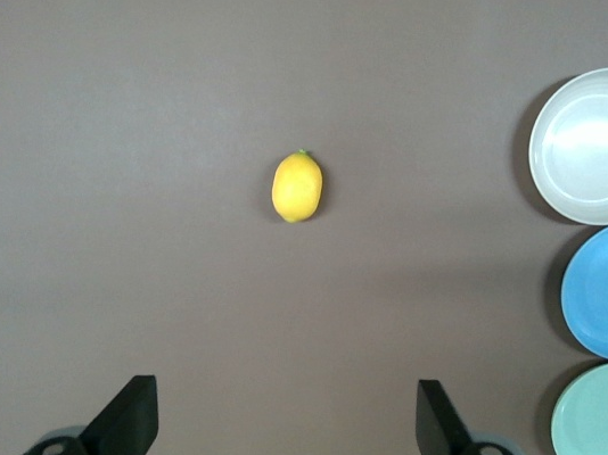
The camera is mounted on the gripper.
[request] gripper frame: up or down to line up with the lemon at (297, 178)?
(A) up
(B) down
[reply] (A) up
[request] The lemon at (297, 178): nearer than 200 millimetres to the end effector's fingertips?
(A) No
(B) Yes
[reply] (A) No
